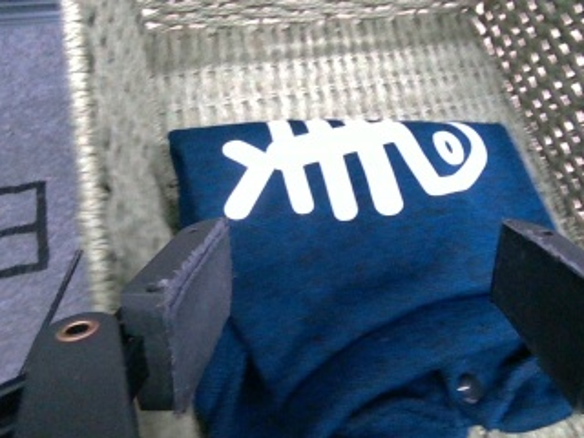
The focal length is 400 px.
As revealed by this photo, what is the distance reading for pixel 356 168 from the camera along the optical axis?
0.622 feet

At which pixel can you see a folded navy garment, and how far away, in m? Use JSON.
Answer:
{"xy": [371, 274], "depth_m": 0.175}

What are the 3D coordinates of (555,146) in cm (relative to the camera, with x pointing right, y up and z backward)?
(17.8, 4.9, -25.1)

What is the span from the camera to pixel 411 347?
163 millimetres

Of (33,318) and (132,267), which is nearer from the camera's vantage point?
(132,267)

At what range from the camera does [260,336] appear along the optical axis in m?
0.17

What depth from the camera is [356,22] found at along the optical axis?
0.30m

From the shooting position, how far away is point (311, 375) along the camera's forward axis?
165 mm

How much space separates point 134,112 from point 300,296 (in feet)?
0.38

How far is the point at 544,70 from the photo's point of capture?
0.25 metres

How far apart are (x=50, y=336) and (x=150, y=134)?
174 mm

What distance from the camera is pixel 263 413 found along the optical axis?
169 millimetres

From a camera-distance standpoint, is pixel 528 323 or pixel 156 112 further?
pixel 156 112

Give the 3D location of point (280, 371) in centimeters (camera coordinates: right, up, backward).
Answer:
(-0.5, -6.4, -16.6)

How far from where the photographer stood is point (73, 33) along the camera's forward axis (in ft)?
0.45

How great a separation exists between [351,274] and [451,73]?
200 mm

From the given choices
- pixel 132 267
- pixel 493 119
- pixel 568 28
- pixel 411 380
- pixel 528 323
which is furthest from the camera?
pixel 493 119

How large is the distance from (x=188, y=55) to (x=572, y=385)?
0.28 m
